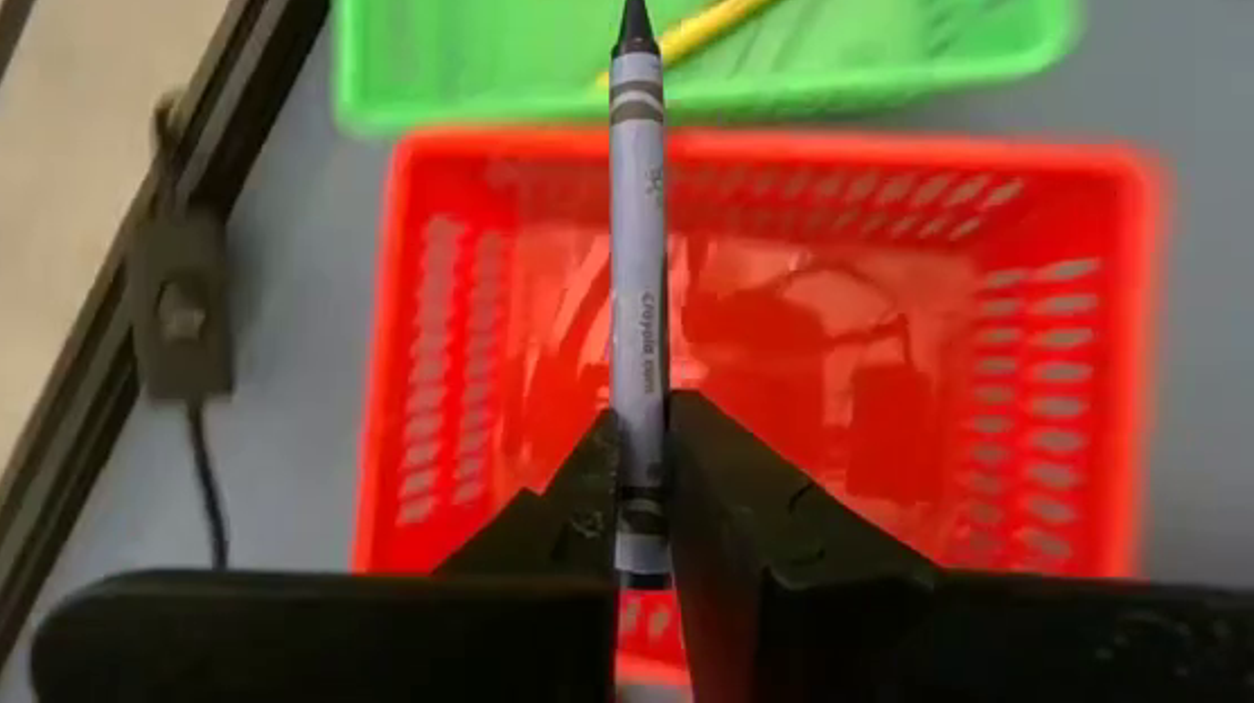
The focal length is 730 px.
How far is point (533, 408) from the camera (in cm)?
21.4
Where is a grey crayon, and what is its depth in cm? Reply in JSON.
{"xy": [634, 95], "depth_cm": 10.9}
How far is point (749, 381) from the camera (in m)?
0.197
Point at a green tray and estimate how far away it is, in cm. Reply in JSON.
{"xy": [474, 46], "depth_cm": 22.0}
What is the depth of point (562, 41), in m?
0.215
